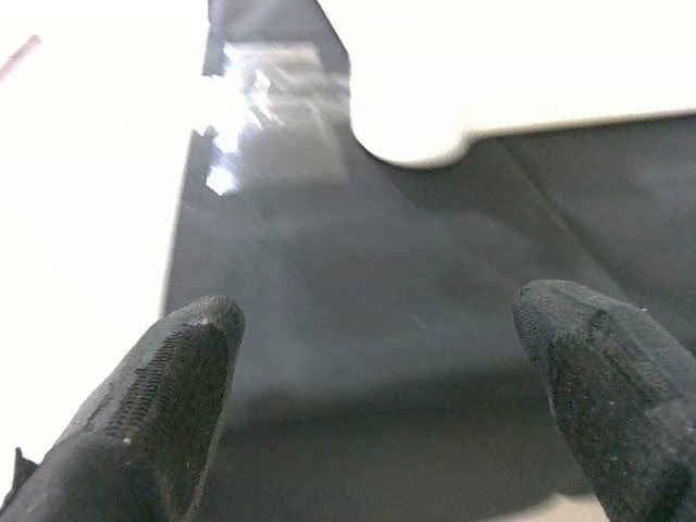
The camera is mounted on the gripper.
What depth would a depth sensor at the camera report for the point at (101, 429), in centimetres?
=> 5.9
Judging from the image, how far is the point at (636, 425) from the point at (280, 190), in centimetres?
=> 18.7
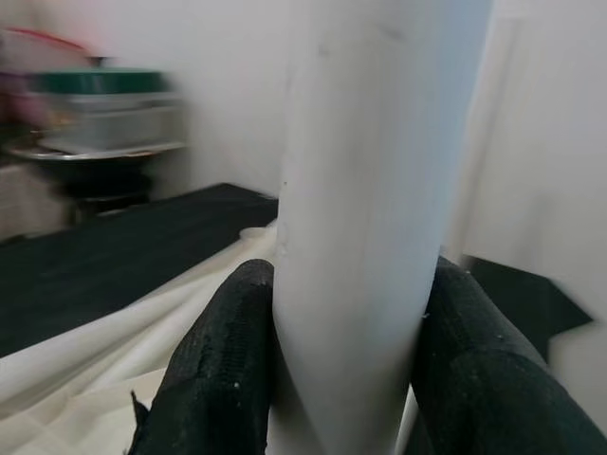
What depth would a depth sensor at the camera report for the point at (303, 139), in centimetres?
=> 6.1
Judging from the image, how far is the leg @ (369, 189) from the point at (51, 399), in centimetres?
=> 40.8
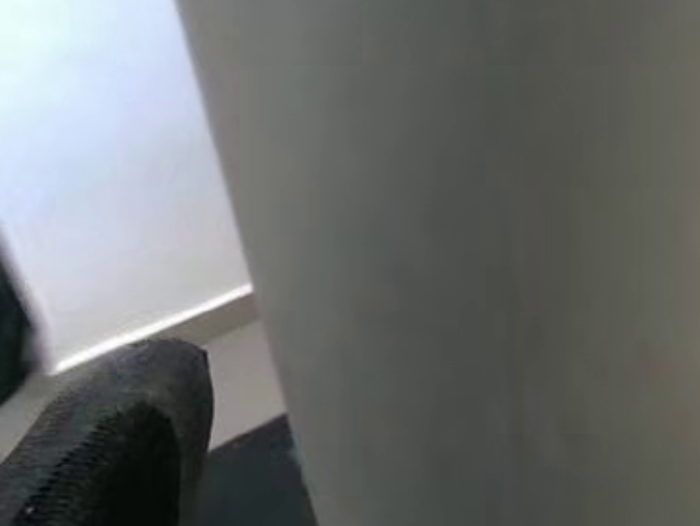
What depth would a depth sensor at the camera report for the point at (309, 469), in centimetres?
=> 6.3
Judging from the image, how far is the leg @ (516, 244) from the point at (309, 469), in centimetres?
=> 2.7
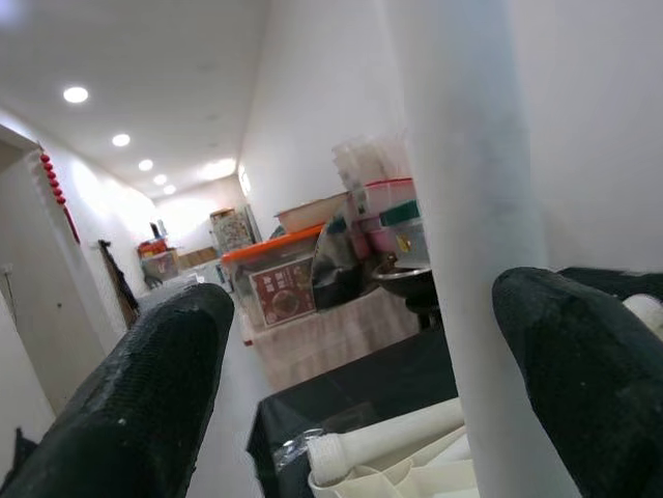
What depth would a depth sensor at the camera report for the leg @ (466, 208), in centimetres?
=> 10.4
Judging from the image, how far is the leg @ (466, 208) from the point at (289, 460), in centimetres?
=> 56.6
